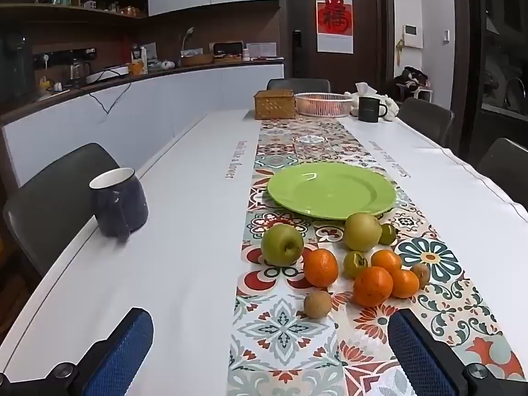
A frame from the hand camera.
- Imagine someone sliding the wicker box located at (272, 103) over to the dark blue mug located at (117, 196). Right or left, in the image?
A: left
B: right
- A
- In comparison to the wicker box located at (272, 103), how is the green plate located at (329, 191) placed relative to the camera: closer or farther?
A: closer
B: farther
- A
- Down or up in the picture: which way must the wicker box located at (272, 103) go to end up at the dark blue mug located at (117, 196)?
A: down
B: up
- A
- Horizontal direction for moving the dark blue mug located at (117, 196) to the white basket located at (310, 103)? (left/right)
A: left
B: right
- B
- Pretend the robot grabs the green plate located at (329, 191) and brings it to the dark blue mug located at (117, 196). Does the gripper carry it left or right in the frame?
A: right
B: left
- B
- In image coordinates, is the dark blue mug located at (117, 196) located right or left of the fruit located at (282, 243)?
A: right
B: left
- B
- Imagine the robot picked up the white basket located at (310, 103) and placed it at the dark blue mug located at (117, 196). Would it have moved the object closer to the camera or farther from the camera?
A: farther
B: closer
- B
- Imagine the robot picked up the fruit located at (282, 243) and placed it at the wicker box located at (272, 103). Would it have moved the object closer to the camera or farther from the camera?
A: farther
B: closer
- A
